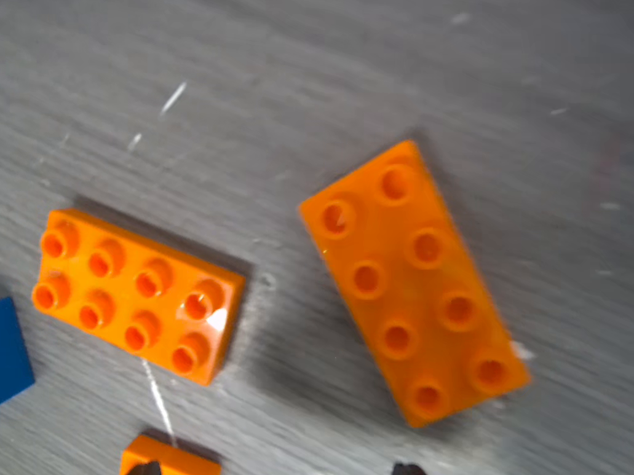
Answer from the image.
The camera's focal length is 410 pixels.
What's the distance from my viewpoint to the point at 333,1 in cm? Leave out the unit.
10.6
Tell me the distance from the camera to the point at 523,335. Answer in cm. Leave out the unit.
10.9
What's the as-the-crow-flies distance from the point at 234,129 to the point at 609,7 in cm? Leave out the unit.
9.1
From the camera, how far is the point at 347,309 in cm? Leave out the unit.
11.7
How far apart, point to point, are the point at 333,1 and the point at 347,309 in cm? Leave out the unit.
7.5
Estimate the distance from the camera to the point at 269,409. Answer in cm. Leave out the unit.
12.5
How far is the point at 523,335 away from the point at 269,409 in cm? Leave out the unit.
7.4
